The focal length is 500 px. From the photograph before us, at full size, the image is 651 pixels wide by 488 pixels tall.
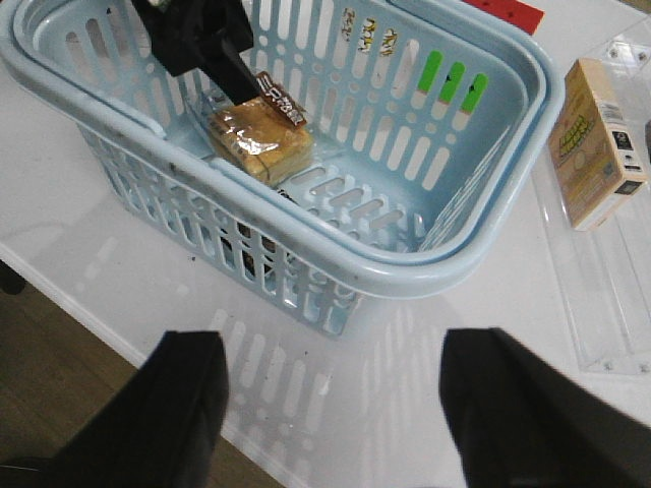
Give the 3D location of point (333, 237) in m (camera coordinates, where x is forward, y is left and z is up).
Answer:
(0.239, -0.005, -0.002)

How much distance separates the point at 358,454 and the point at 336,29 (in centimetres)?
32.6

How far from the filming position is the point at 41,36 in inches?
11.81

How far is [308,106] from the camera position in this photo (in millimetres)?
475

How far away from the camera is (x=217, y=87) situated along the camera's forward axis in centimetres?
50.1

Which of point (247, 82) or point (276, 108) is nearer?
point (247, 82)

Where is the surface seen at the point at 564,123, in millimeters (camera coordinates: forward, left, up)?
(517, -247, 111)

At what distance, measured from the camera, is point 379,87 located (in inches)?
16.42

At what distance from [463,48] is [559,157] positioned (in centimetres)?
22.4

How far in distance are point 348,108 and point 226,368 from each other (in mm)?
386

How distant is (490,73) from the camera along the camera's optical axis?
35.9 centimetres

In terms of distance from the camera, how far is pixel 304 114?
19.02 inches

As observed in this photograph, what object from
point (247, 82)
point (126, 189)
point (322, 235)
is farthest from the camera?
point (126, 189)

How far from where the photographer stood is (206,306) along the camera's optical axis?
0.41 metres

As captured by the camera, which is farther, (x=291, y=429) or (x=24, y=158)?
(x=24, y=158)

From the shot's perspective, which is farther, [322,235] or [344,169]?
[344,169]

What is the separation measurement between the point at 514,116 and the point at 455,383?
28.5cm

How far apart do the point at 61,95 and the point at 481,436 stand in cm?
27.2

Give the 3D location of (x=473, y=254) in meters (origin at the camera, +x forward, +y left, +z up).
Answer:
(0.243, -0.073, -0.011)

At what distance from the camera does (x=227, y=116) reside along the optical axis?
444 mm

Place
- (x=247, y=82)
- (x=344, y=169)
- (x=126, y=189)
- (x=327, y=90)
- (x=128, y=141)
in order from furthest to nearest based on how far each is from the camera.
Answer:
(x=344, y=169)
(x=327, y=90)
(x=126, y=189)
(x=247, y=82)
(x=128, y=141)

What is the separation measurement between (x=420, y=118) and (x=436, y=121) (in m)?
0.01

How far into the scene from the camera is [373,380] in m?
0.39
